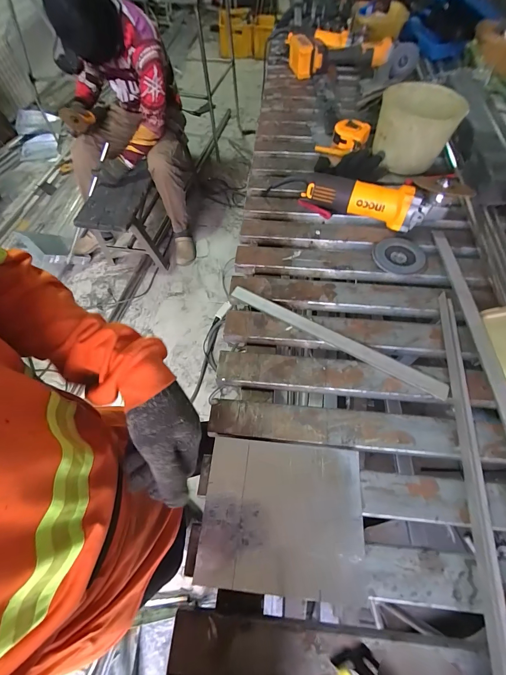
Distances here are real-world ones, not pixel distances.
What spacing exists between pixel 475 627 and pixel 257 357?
372mm

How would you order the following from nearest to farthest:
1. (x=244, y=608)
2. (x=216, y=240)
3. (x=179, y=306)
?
1. (x=244, y=608)
2. (x=179, y=306)
3. (x=216, y=240)

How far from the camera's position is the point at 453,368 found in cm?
43.2

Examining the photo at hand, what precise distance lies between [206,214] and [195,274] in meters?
0.539

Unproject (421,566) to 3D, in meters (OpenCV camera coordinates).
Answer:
(0.183, 0.249, 0.319)

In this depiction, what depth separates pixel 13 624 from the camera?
0.710 ft

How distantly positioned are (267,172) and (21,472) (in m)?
0.717

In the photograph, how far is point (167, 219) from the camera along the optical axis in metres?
1.779

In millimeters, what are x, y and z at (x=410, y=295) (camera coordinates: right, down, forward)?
(269, -71, 501)

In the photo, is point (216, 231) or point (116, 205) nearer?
point (116, 205)

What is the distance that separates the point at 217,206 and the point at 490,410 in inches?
79.26

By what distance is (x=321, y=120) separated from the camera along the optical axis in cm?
79.2

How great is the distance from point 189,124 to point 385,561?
292.9cm

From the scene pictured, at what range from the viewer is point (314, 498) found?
1.158 ft

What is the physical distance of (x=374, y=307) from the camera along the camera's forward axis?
19.53 inches

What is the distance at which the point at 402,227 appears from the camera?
54.7 centimetres

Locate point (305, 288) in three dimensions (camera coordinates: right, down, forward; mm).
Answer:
(91, -86, 510)

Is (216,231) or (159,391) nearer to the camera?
(159,391)

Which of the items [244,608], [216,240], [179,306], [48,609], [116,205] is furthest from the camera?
[216,240]

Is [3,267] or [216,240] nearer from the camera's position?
[3,267]

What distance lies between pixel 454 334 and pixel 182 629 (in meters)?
0.520

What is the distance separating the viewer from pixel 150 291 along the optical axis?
164.9 cm

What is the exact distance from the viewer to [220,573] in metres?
0.313
